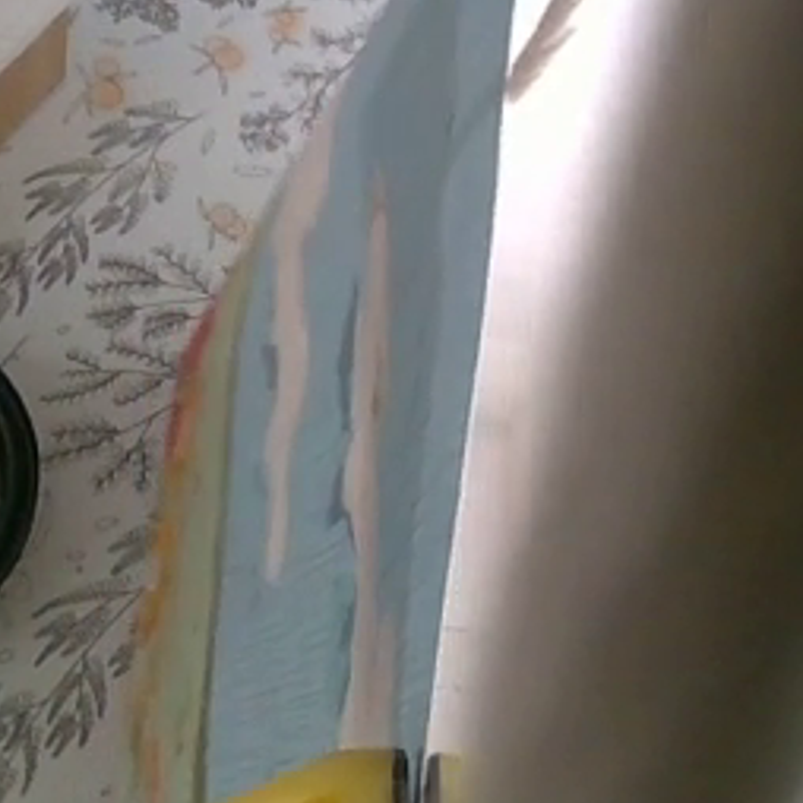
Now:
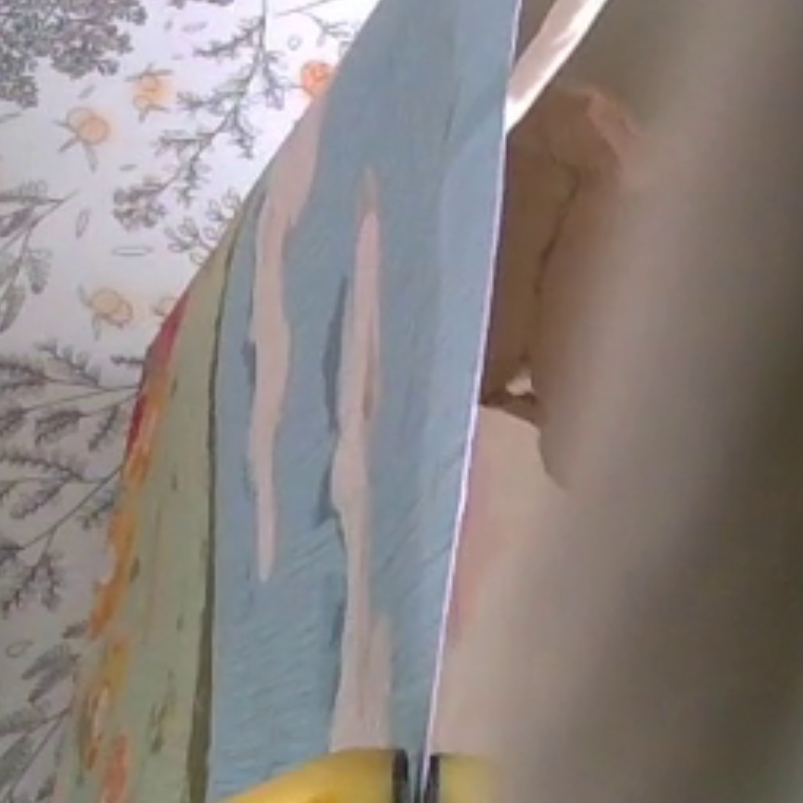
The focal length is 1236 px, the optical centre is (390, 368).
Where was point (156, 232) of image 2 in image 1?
[277, 156]
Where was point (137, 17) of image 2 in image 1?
out of view
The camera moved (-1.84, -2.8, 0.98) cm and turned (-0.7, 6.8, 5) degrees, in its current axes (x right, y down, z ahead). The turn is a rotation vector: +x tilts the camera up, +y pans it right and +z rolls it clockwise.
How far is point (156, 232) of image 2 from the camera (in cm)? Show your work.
In image 1: (277, 156)
Lens distortion: small
Without the rotation = (277, 156) rotated by (0.7, -6.8, -5) degrees = (107, 154)
Shift in y = 154 − 232 = -78 px
Pixels from centre = 154 − 368 = -214 px
Depth = (focal length × move down − pixels from centre × move ahead) / shift = (1236 × (-2.8) − (-214) × 0.98) / (-78) = (-3460.8 − (-209.72)) / (-78) = -3251.08 / (-78) = 41.7 cm
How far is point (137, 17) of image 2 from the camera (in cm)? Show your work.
In image 1: out of view, so can't triangulate
Depth by eye ≈ 45.3 cm
